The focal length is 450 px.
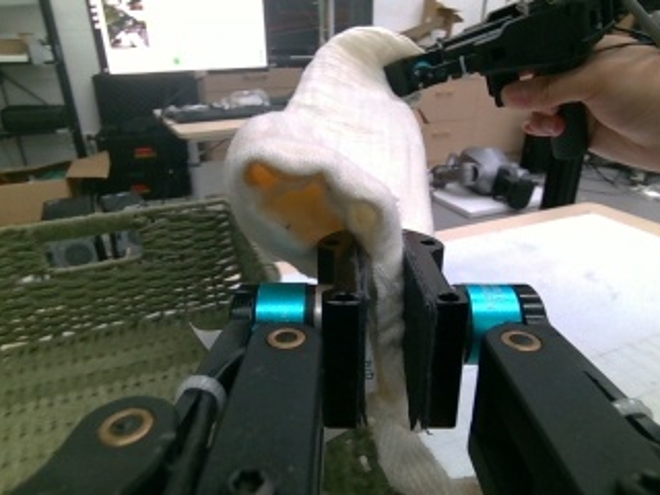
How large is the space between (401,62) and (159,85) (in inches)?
110.09

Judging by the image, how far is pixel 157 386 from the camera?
1.195ft

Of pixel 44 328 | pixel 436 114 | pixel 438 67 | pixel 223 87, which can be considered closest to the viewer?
pixel 438 67

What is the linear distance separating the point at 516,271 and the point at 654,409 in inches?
9.05

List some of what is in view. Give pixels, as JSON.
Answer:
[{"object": "cloth", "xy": [349, 135]}]

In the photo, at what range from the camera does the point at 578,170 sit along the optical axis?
1477 mm

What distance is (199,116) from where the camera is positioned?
163.2 cm

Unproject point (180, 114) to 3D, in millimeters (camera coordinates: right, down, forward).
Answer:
(-557, -496, 1666)

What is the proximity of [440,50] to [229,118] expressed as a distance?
1.47 m

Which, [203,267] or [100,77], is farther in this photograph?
[100,77]

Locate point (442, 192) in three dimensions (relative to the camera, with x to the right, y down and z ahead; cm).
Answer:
(70.9, -34.5, 282.3)

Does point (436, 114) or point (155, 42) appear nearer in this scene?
point (155, 42)

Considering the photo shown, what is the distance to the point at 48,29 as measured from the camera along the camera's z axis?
7.956ft

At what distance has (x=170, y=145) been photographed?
2726mm

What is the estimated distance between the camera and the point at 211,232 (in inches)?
17.16

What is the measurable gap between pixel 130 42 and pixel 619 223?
1618 mm

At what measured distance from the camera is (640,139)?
27.9cm

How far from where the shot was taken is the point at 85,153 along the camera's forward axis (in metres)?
2.69
